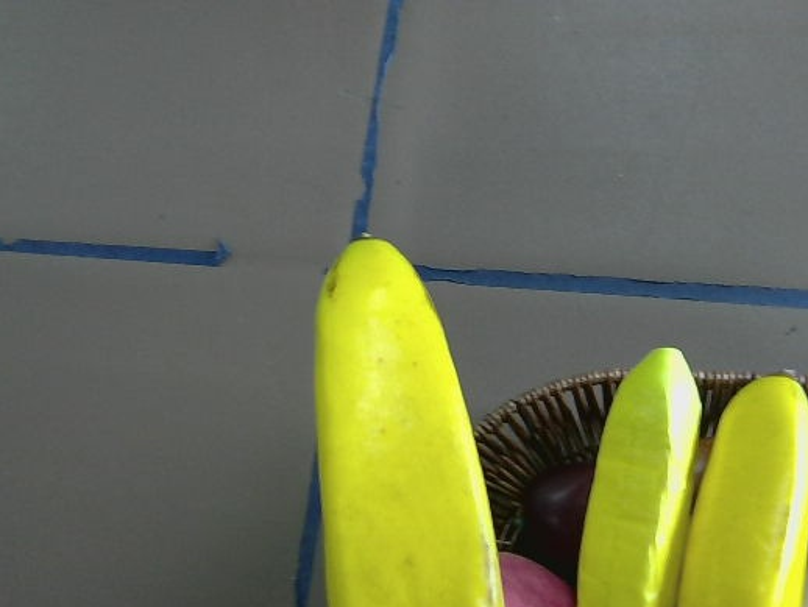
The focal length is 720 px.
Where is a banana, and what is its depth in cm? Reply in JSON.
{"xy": [415, 601], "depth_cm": 14.1}
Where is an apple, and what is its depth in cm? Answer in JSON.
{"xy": [540, 601], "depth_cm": 31.2}
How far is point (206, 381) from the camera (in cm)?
46.5
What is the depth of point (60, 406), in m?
0.49
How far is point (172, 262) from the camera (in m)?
0.49
